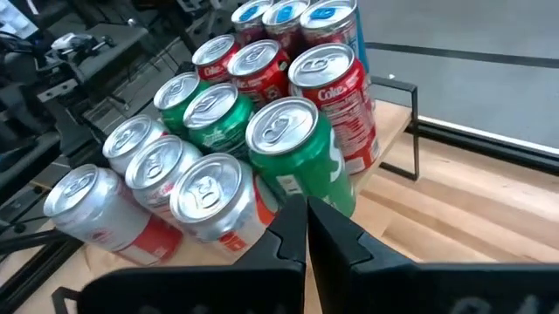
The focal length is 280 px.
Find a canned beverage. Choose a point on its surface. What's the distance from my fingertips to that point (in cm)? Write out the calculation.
Where the fingertips would meet: at (312, 205), depth ≈ 10.9 cm
Canned beverage: at (92, 208), depth ≈ 24.1 cm
Forward = object depth − fingertip depth = 24.1 − 10.9 = 13.2 cm
Right of the fingertips ≈ -17.7 cm
Down from the fingertips ≈ 2.6 cm
Distance = √(forward² + right² + down²) = √(13.2² + (-17.7)² + 2.6²) = 22.2 cm
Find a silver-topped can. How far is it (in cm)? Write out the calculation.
Position in the image: (166, 158)
Edge pixels: (147, 207), (173, 136)
Size in pixels = √((173 − 147)² + (207 − 136)²) = 76 px
True size ≈ 6.2 cm
Depth = focal length × true size ÷ size in pixels = 280 × 6.2 ÷ 76 = 22.8 cm
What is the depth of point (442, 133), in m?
0.446
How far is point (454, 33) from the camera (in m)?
1.834
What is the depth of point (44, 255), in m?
0.607
